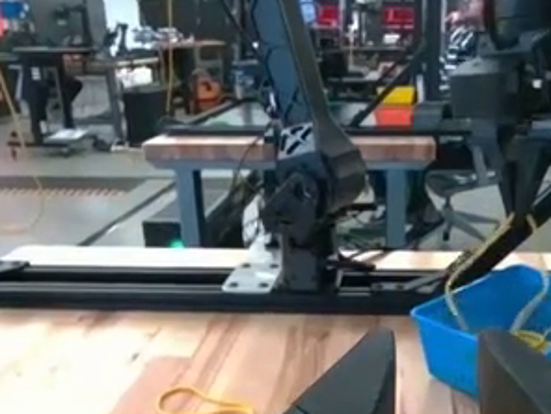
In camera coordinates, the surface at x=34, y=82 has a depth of 561.3 centimeters.
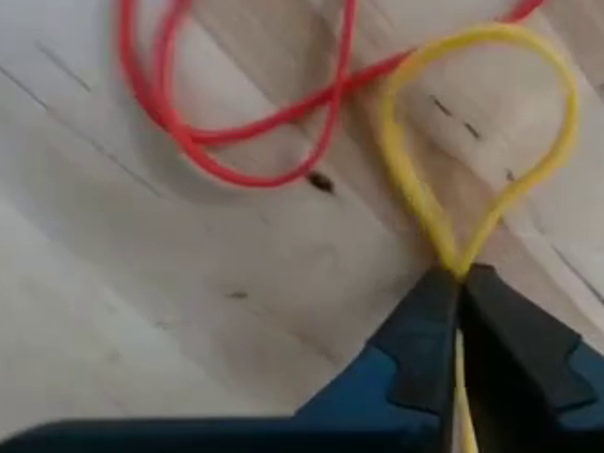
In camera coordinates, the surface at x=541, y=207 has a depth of 10.6 centimeters.
